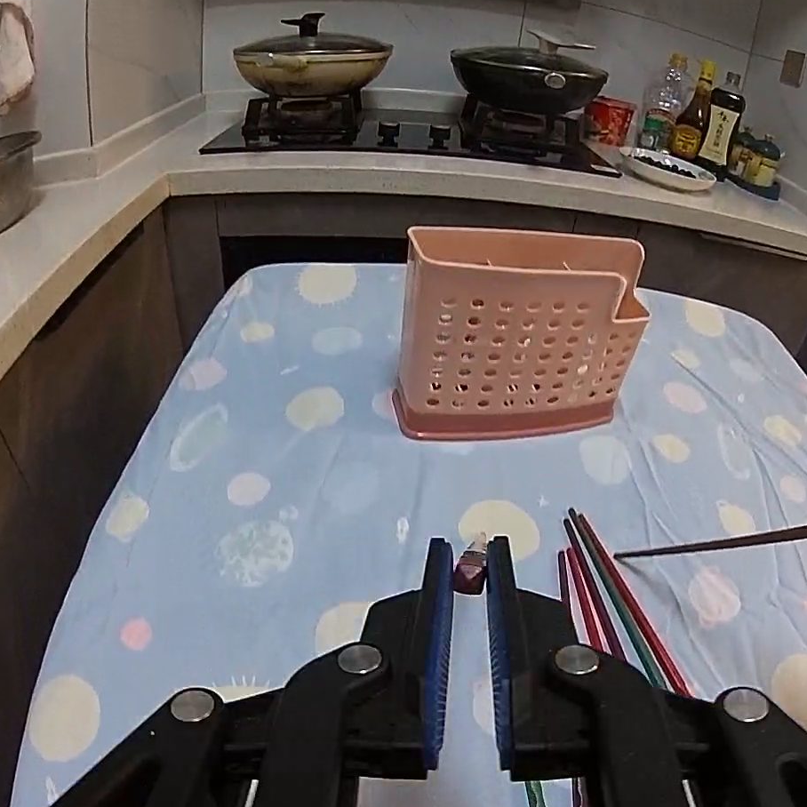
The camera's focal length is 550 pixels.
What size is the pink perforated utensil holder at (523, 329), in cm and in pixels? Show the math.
Real span ≈ 15.8 cm
Edge pixels: (515, 437), (529, 232)
Span in pixels = √((529 - 515)² + (437 - 232)²) = 205 px
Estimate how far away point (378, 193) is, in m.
0.79
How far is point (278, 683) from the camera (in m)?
0.25
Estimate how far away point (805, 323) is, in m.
1.06
